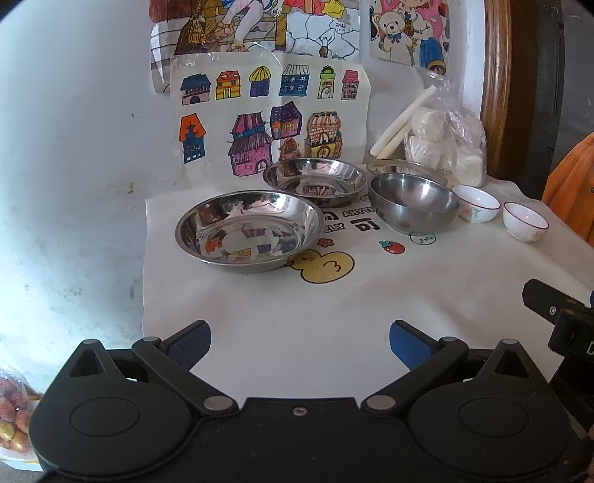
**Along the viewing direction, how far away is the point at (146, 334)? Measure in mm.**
196 millimeters

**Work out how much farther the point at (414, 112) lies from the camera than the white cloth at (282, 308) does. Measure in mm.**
271 millimeters

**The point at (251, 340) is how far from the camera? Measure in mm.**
206 millimeters

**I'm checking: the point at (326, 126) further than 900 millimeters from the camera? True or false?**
false

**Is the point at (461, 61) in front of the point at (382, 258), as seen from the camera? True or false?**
false

